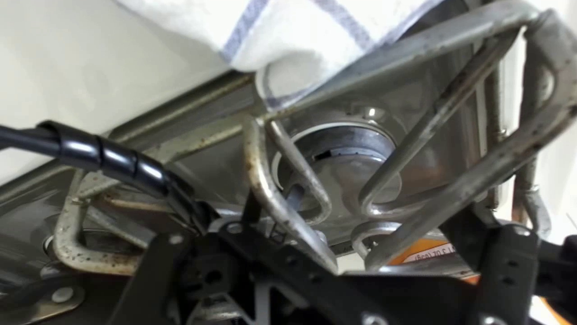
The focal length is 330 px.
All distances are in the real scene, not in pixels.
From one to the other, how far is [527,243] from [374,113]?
11.2cm

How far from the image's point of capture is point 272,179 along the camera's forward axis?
0.115 meters

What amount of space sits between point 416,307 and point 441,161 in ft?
0.583

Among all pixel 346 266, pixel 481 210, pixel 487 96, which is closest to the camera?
pixel 481 210

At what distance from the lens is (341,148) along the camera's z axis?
199mm

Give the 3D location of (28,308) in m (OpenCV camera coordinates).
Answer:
(-0.145, 0.080, 0.182)

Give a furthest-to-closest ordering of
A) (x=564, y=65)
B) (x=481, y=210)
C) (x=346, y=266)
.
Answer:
(x=346, y=266) → (x=481, y=210) → (x=564, y=65)

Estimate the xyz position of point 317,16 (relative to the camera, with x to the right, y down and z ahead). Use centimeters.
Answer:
(0.7, -4.1, 9.2)

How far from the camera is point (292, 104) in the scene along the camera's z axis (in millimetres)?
115

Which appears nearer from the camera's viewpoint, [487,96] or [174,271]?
[174,271]

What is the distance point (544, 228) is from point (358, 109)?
108 millimetres

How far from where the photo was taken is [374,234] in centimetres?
22.0

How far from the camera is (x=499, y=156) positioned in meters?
0.102

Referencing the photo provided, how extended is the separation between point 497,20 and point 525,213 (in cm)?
11.2

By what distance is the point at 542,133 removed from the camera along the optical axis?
0.304ft

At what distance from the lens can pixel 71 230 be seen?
14.7 cm

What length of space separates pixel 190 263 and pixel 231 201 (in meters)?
0.168

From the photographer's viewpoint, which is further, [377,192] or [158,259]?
[377,192]

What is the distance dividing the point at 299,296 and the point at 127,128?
142mm

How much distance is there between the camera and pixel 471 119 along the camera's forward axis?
8.17 inches

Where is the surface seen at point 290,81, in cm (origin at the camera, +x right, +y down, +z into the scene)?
(0.0, -2.7, 10.7)

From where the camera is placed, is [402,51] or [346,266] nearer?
[402,51]

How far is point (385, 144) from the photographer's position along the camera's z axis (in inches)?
8.19
